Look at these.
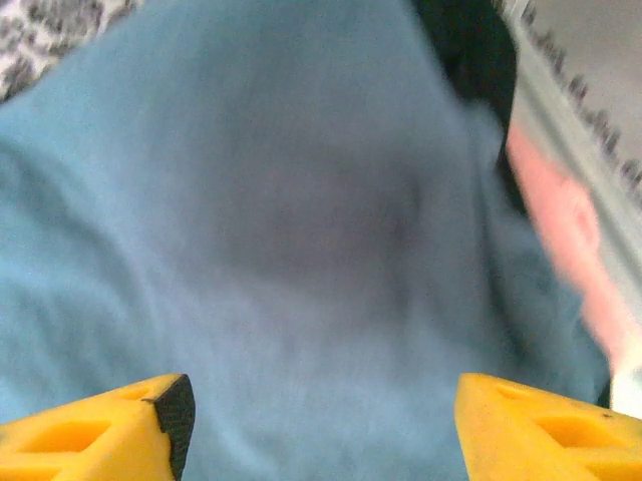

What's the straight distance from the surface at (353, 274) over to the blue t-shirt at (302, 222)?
Around 2.9 cm.
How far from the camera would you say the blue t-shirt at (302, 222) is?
Around 15.8 cm.
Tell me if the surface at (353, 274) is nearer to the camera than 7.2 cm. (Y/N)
N.
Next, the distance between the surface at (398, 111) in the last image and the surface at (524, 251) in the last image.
Around 7.0 cm.
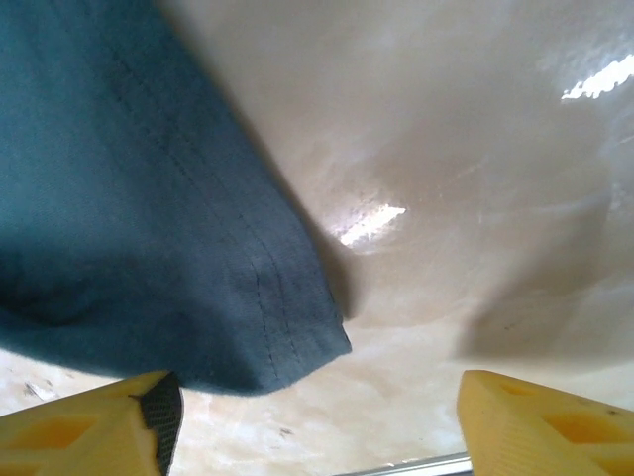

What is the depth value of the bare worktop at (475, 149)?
Around 6.8 cm.
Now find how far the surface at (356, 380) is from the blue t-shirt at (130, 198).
Around 7.9 cm.
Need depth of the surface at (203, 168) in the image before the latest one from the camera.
Around 16.0 cm.
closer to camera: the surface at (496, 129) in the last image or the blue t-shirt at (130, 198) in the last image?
The surface at (496, 129) in the last image.
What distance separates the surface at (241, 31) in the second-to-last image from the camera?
Around 15.2 cm.
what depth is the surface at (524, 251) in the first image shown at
Around 14.5 cm.
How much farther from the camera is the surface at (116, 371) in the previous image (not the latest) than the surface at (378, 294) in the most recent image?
7.3 cm.
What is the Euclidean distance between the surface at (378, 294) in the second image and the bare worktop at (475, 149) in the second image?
Around 4.0 cm.
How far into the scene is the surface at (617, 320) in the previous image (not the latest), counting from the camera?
Around 16.5 cm.
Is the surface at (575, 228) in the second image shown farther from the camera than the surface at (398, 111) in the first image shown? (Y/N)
N.
